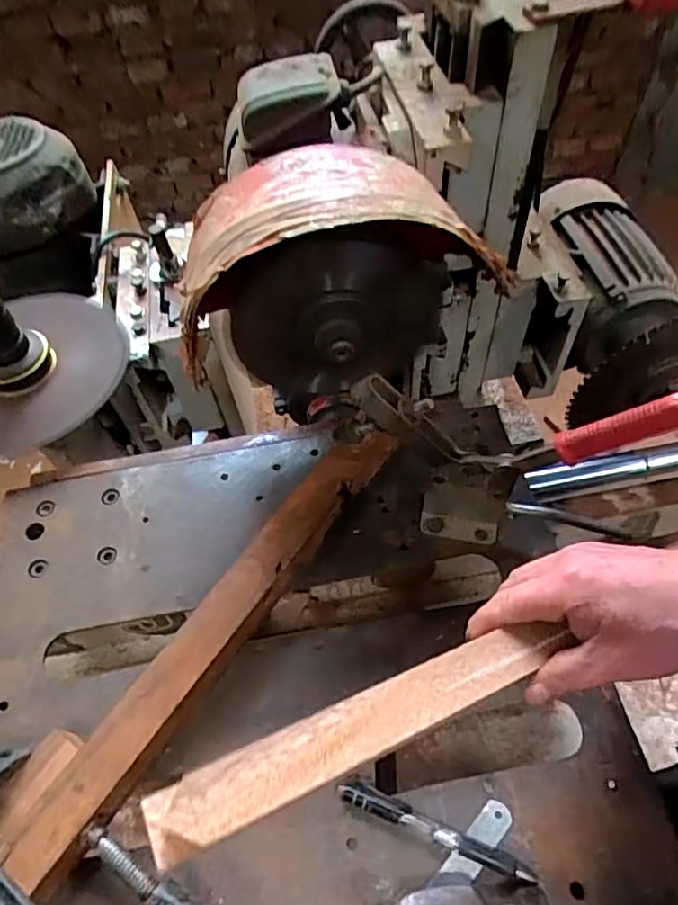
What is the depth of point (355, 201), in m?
0.45
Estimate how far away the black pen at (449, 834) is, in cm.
40.2
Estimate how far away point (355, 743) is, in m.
0.29
